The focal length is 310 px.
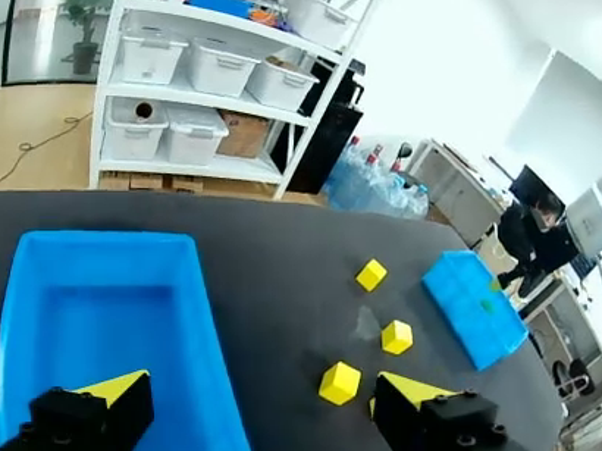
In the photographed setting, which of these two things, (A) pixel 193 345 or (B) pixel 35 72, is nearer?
(A) pixel 193 345

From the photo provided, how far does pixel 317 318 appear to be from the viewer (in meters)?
0.378

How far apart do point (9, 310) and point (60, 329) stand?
2.97 inches

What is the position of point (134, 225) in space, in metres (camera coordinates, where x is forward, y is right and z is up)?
(0.354, -0.211, 0.004)

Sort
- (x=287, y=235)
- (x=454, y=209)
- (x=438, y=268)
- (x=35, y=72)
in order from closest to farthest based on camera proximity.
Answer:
(x=287, y=235)
(x=438, y=268)
(x=35, y=72)
(x=454, y=209)

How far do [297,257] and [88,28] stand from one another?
291.3cm

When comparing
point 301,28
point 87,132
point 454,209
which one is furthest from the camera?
point 454,209

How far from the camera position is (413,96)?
2.275 metres

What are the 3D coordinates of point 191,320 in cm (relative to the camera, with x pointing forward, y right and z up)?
(25.1, -9.6, -8.3)

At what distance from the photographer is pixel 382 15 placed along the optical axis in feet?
5.677

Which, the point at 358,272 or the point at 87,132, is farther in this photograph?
the point at 87,132

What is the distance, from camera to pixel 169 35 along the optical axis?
1.226 m

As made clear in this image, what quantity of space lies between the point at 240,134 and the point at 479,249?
166.2cm

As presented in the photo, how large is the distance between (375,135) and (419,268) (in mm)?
2010

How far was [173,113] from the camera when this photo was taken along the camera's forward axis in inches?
55.76

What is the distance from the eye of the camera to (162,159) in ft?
4.781

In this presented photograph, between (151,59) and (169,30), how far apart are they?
43.1cm

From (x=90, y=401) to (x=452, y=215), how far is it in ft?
10.849

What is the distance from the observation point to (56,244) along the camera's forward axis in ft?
0.692

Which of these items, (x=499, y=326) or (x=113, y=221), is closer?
(x=113, y=221)

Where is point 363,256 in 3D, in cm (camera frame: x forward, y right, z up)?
(53.2, 11.0, -5.2)

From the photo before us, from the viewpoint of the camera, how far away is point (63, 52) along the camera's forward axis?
1844 mm

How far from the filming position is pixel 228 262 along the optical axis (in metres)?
0.382
